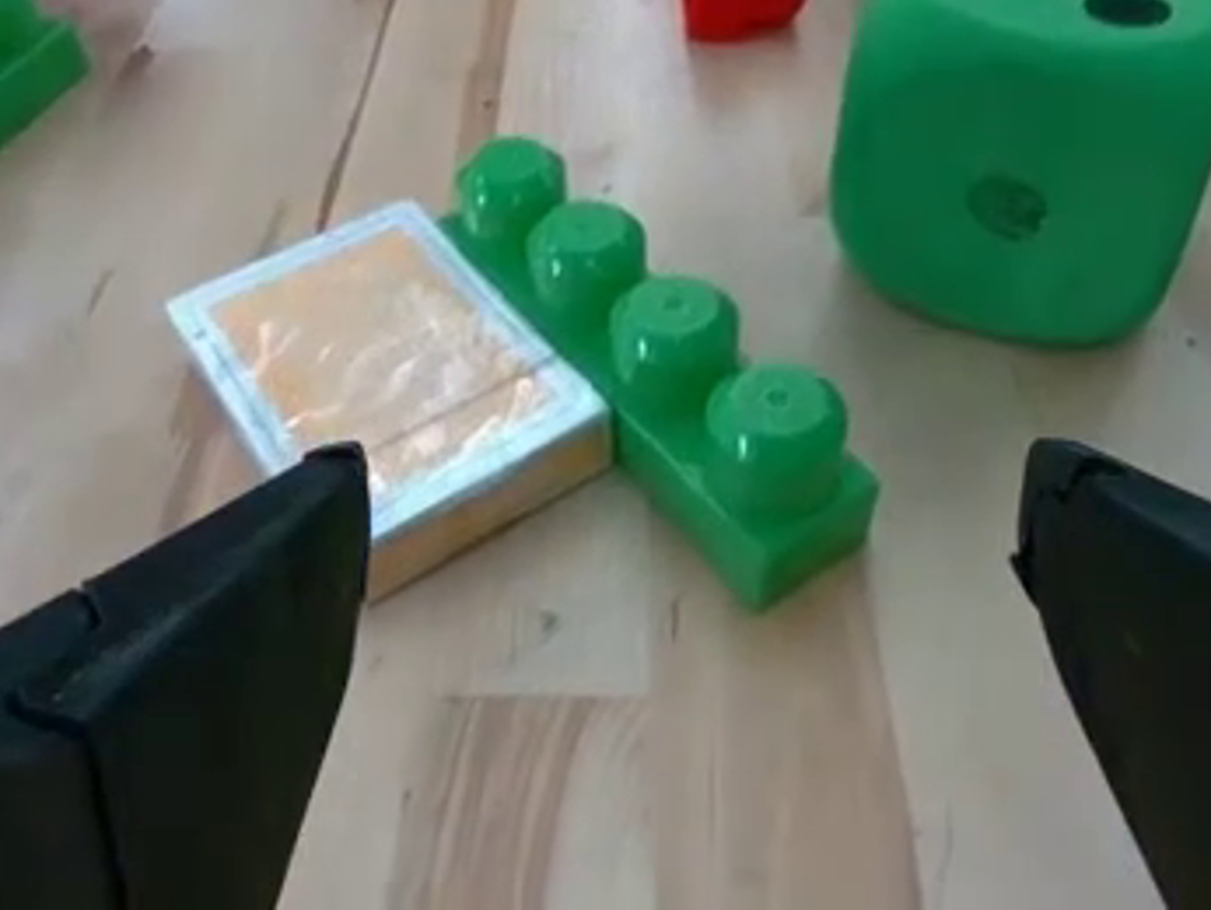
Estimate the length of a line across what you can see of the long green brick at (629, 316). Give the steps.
Physical size ~ 12.4 cm
Edges: (481, 150), (842, 556)
Size in pixels = sqrt((842 - 481)**2 + (556 - 150)**2) = 543 px
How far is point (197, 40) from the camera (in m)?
0.394
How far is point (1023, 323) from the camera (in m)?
0.263
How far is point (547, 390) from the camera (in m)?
0.239
